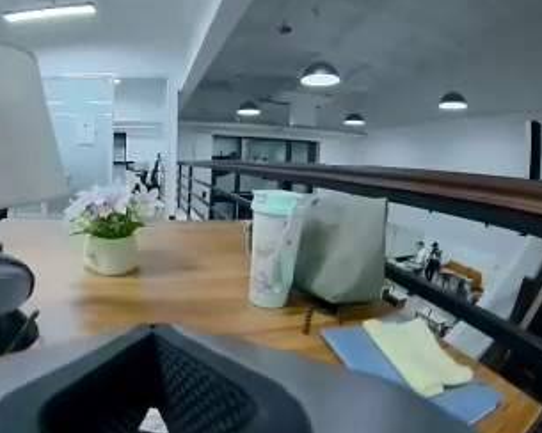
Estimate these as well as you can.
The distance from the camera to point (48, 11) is 179.3 cm.
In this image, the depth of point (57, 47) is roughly 263.4 cm.
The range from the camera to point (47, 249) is 49.6 cm.
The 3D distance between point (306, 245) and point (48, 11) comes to 361.2 cm.
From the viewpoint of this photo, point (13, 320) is 21.9 cm away.
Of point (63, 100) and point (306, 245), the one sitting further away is point (63, 100).
